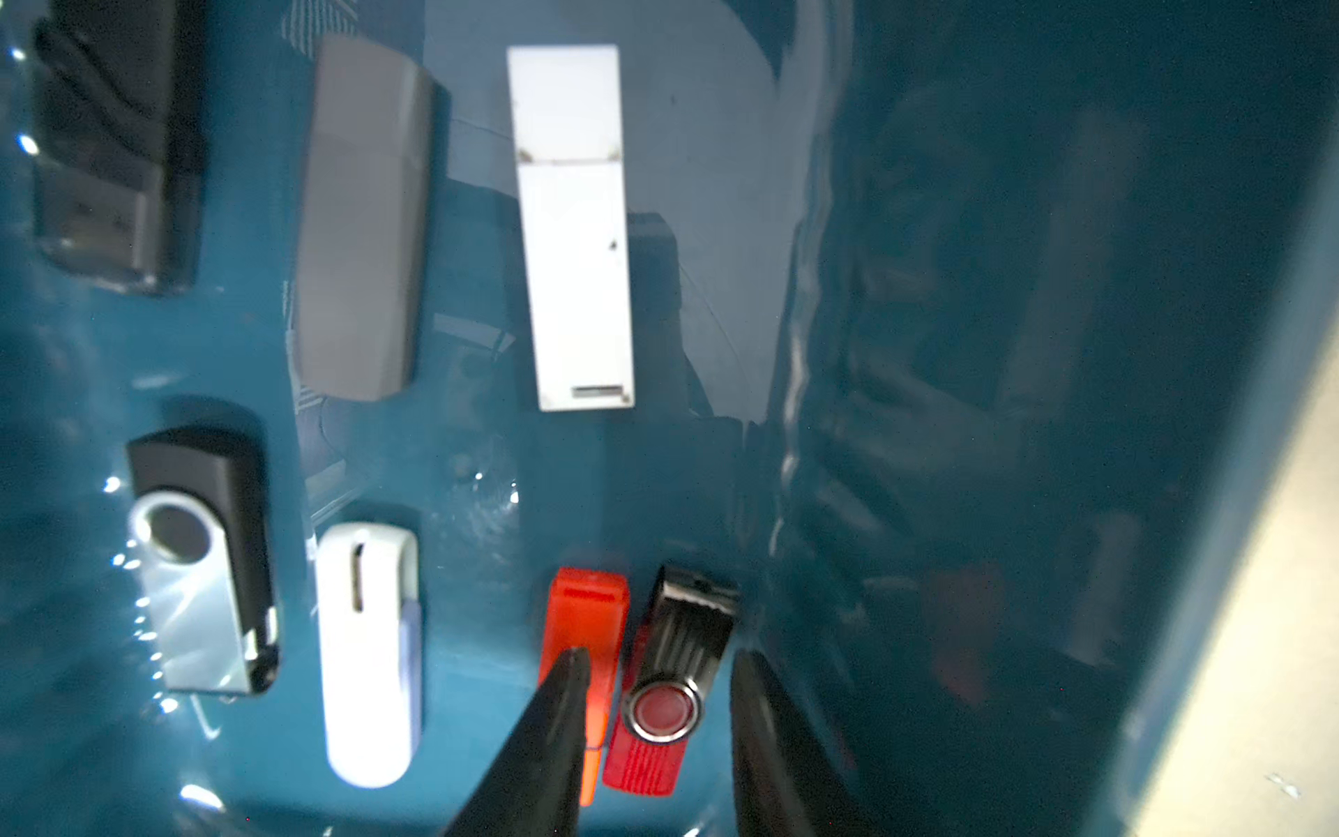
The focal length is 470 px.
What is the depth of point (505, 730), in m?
0.114
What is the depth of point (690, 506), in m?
0.103
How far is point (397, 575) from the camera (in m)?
0.097
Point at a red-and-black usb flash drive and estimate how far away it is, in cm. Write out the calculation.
Position in the image: (655, 725)
Endpoints: (629, 792), (703, 576)
Size in pixels = √((703 - 629)² + (792 - 576)²) = 228 px
Actual size ≈ 4.6 cm
Distance = focal length × actual size / size in pixels = 470 × 4.6 / 228 = 9.5 cm
